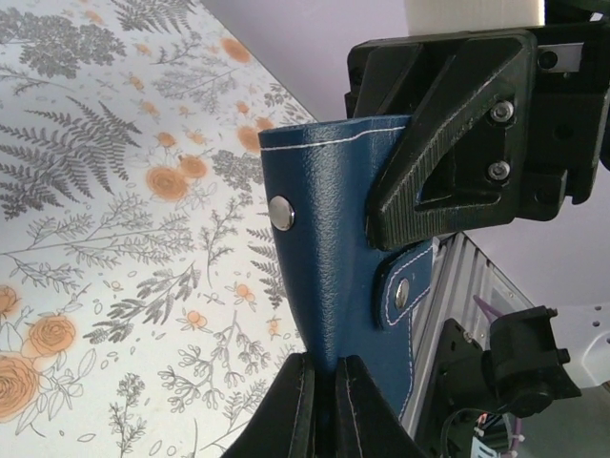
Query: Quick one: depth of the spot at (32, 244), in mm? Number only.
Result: 310
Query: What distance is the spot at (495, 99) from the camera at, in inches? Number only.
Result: 4.9
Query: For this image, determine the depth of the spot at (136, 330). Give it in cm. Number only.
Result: 32.2
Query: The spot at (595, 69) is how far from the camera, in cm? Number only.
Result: 13.6
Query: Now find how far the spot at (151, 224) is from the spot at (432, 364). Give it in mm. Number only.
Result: 356
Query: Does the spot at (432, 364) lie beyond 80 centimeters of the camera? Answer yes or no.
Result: no
